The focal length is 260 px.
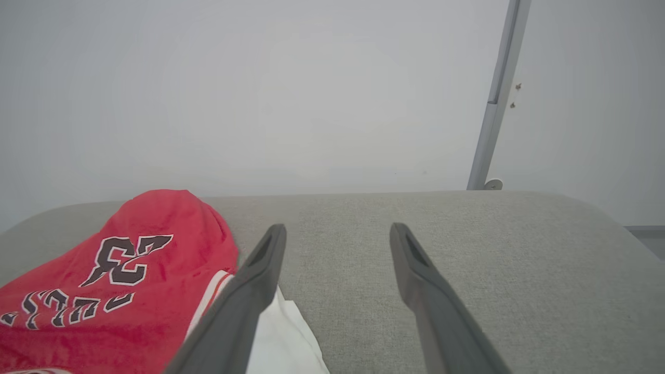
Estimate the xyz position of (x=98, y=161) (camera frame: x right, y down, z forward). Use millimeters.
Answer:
(-574, -62, 615)

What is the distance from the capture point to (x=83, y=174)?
635 mm

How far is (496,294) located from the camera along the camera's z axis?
257 millimetres

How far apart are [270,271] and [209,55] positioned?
54.2cm

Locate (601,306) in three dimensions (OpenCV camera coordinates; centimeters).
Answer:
(25.8, 11.6, 23.7)

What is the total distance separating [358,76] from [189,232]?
403 millimetres

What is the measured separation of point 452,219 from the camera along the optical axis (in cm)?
36.2

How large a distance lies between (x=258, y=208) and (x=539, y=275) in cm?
38.0

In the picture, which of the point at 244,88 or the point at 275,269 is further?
the point at 244,88

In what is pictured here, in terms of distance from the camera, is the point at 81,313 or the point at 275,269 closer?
the point at 275,269

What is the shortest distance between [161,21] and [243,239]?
0.441 m

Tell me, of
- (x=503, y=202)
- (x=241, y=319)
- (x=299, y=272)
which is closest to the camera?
(x=241, y=319)

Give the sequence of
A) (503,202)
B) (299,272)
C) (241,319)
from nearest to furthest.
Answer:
(241,319) < (299,272) < (503,202)

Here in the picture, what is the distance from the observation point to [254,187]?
64.0cm

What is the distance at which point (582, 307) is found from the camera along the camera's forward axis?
23.8cm

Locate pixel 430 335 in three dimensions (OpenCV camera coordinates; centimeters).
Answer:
(2.4, 3.7, 6.4)

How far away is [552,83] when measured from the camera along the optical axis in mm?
553

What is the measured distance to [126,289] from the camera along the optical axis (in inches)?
11.04

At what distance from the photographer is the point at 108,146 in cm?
59.4

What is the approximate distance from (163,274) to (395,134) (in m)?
0.478

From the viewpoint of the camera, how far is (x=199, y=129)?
56.9 cm

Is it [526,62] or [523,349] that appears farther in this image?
[526,62]

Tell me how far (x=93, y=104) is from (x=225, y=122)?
29.3cm
